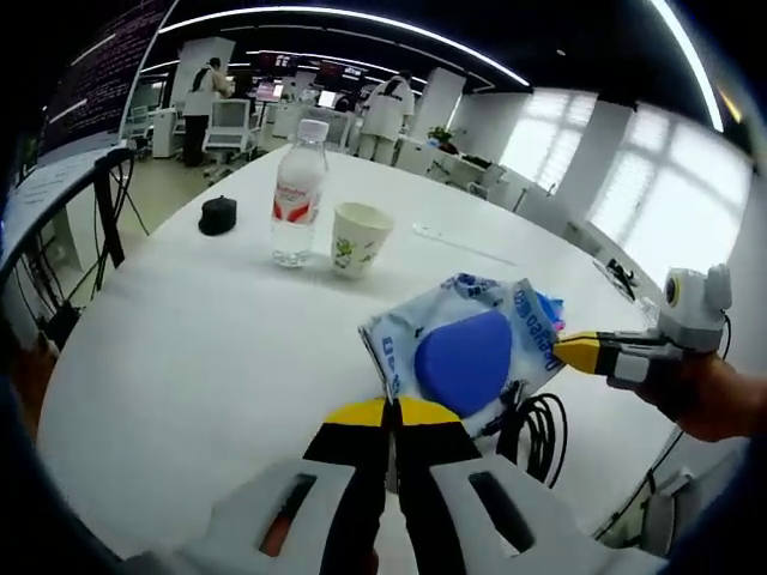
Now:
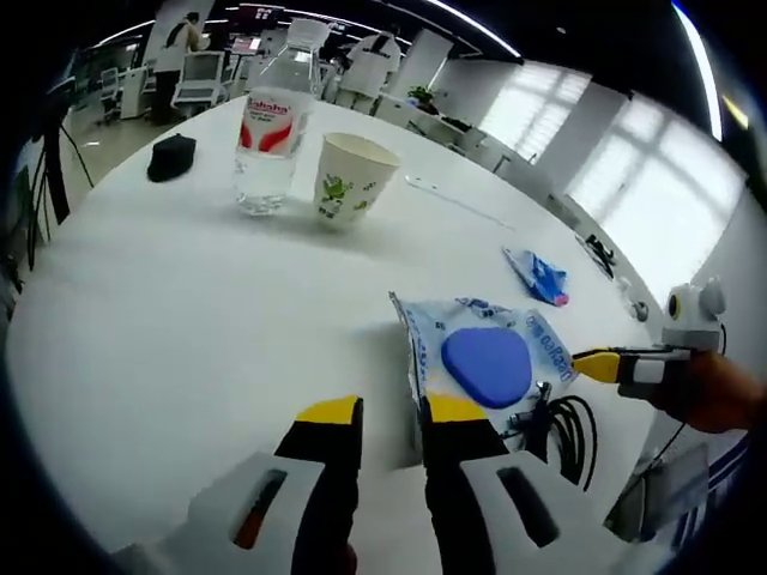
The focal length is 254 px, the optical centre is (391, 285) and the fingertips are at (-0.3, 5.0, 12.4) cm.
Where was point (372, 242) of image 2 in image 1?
[380, 286]
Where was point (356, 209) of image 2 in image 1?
[362, 261]
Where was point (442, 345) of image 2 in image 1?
[417, 350]
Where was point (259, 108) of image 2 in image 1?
[285, 191]
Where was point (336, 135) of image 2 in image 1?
[344, 206]
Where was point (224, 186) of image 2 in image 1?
[262, 241]
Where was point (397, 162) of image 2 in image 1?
[391, 225]
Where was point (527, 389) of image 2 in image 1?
[503, 385]
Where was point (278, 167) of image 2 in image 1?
[302, 232]
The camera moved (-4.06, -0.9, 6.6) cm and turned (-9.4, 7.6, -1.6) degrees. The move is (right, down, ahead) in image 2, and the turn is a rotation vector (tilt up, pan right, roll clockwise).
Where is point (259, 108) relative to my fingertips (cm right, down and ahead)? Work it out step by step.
In image 1: (285, 191)
Lens distortion: too large to triangulate
Estimated depth ≈ 13.1 cm
Right of the camera ≈ -9.6 cm
Down from the camera ≈ -12.8 cm
From the fingertips = (right, down, depth) - fingertips = (-9.6, -12.8, 13.1) - (-0.3, 5.0, 12.4) = (-9.3, -17.8, 0.7) cm
If I closed now, would that point be between the fingertips? no
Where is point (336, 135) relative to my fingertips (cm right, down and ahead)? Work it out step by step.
In image 1: (344, 206)
Lens distortion: too large to triangulate
Estimated depth ≈ 20.2 cm
Right of the camera ≈ -5.2 cm
Down from the camera ≈ -13.9 cm
From the fingertips = (right, down, depth) - fingertips = (-5.2, -13.9, 20.2) - (-0.3, 5.0, 12.4) = (-4.9, -18.9, 7.8) cm
If I closed now, would that point be between the fingertips? no
